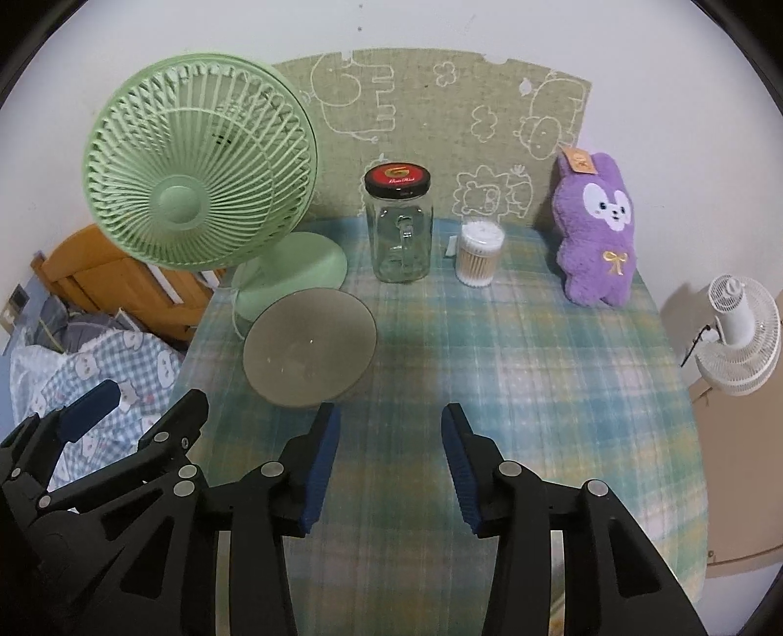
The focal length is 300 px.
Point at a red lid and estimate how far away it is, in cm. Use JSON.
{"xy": [397, 177], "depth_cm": 28.7}
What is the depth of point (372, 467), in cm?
26.0
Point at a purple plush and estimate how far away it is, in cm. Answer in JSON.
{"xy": [597, 230], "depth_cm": 30.1}
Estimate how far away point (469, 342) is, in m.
0.333
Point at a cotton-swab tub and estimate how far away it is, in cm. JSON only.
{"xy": [479, 252], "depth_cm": 33.2}
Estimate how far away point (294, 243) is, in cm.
41.6
